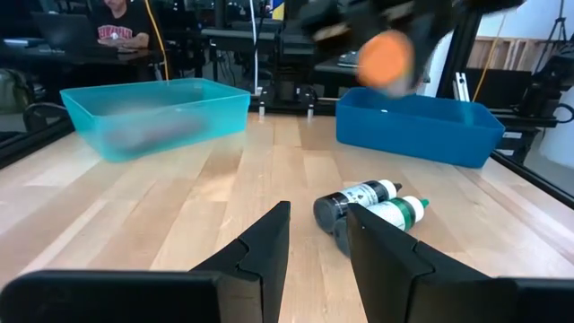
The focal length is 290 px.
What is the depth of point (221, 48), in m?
1.055
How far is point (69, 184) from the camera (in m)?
0.340
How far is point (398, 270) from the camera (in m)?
0.065
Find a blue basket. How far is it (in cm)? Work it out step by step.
Location: (445, 130)
Edge pixels: (336, 111), (499, 139)
Span in the image = √((499 − 336)² + (139 − 111)²) = 165 px
True span ≈ 24.5 cm
Distance = focal length × true span / span in the image = 290 × 24.5 / 165 = 43.1 cm
